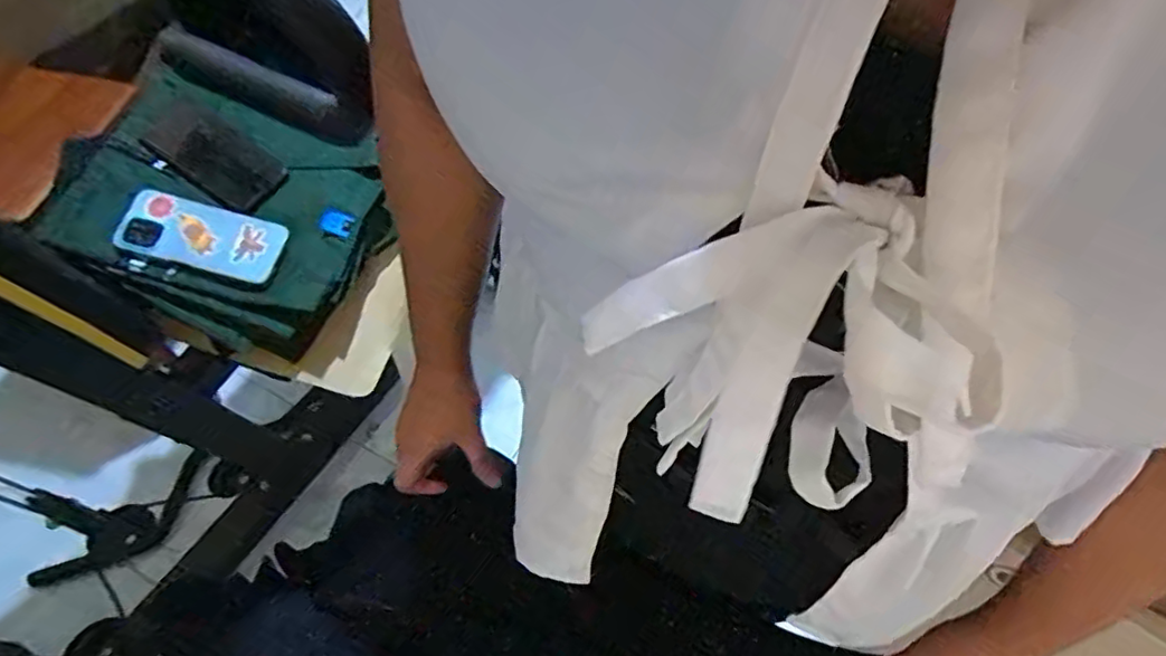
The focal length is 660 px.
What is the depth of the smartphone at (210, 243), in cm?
74.3
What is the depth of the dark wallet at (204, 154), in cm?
81.7
